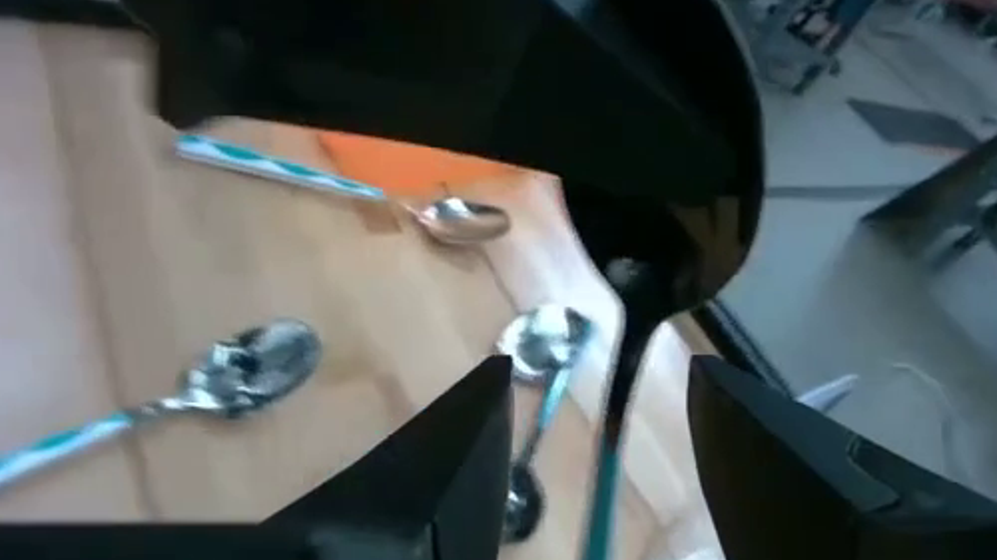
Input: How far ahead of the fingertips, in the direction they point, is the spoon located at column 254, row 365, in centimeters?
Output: 16.3 cm.
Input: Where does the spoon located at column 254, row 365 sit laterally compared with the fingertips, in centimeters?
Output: 14.7 cm to the left.
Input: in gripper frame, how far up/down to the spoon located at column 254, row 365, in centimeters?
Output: 8.4 cm down.
